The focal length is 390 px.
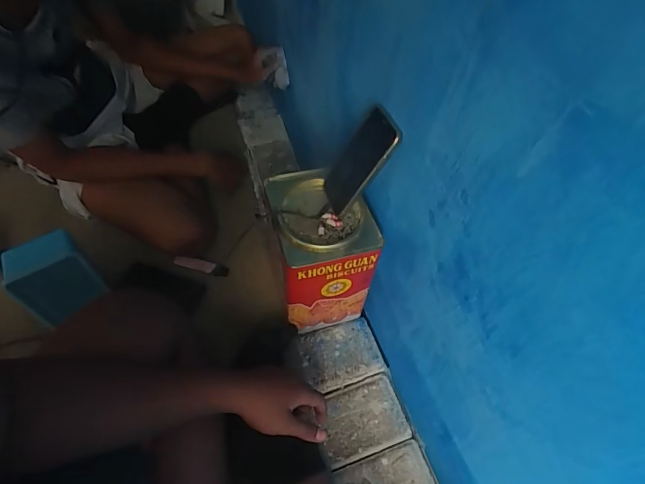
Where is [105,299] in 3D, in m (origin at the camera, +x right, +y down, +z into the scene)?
(-0.355, 0.094, 0.639)

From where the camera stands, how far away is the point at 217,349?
2.261ft

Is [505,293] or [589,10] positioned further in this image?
[505,293]

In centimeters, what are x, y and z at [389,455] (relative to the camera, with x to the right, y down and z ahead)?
(10.3, 32.9, 60.2)

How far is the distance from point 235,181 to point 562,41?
642 mm

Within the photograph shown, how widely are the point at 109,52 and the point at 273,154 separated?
43.7cm

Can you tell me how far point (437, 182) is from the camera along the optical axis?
0.410 m

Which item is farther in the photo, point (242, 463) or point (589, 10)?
point (242, 463)

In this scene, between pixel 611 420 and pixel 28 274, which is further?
pixel 28 274

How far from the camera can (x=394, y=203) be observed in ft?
1.653

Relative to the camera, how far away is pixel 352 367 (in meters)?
0.672

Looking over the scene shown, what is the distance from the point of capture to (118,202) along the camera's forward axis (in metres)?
0.739

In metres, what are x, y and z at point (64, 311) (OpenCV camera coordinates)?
(-0.416, 0.111, 0.629)

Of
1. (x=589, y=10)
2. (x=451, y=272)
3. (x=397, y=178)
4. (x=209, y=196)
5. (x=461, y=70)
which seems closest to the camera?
(x=589, y=10)

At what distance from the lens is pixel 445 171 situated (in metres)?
0.396

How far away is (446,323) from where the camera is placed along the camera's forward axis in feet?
1.528

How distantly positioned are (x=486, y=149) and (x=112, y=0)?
0.815 m

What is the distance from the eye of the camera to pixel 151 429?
0.433 m

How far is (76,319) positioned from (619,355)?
0.712 meters

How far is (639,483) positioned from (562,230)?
174mm

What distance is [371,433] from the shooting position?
620 millimetres

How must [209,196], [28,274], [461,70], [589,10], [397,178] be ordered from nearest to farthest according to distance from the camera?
[589,10]
[461,70]
[397,178]
[28,274]
[209,196]

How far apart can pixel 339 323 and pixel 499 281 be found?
0.406 meters
